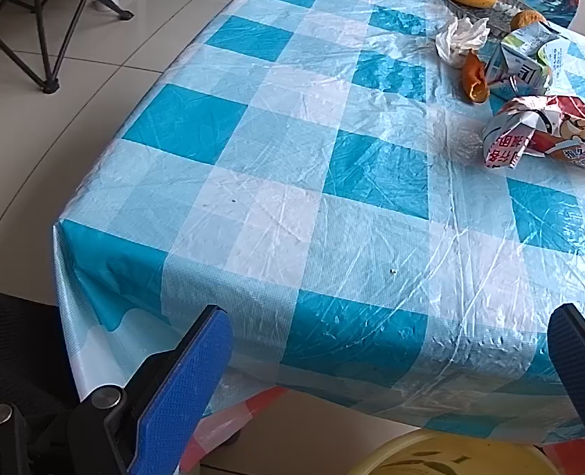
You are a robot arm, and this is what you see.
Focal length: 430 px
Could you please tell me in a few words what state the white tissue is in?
Crumpled up
Give me the range from the camera to the point at pixel (474, 80). Measure in cm. Leave out the unit.
27.9
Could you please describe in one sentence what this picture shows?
A table with a blue and white checked plastic cover has crumpled packaging and other litter at its far right corner, with gripper fingers in the foreground.
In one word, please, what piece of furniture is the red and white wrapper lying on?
Table
